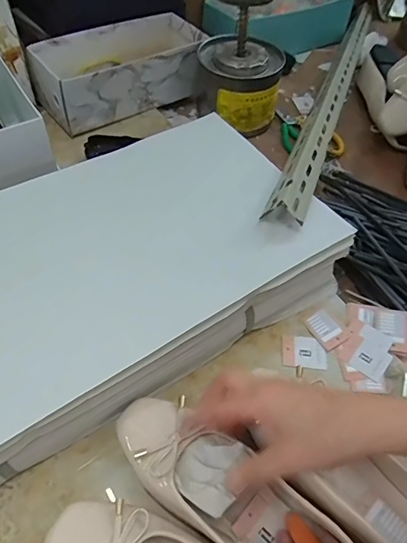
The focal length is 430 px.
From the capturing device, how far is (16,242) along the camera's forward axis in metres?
0.506

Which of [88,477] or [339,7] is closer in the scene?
[88,477]

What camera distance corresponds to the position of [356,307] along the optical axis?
20.51 inches

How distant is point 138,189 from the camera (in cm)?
52.4

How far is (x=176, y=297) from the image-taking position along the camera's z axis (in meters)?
0.534

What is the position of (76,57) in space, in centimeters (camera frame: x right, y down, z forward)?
(-20.6, -34.6, 70.2)

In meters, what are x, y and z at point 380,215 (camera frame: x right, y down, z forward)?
(0.237, -0.074, 0.580)

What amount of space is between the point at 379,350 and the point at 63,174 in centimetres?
41.8

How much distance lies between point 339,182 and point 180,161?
290 mm

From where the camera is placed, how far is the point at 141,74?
674mm

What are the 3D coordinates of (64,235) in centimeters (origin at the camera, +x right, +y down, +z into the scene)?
(-16.8, -4.4, 52.6)

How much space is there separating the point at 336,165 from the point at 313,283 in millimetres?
299

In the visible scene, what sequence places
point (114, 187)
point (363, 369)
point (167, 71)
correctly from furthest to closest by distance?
point (167, 71), point (114, 187), point (363, 369)

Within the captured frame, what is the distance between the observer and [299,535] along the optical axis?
35.8 centimetres

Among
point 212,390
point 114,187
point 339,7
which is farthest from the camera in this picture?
point 339,7

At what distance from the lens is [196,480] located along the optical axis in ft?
1.149

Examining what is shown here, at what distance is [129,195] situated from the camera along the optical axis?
20.71 inches

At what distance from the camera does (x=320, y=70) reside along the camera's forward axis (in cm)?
86.5

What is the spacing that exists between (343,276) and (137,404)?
31.0 cm

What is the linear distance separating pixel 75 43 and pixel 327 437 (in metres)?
0.683

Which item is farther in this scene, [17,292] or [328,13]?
[328,13]

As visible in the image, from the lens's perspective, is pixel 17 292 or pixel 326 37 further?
pixel 326 37

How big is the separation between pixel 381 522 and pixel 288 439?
0.146 meters
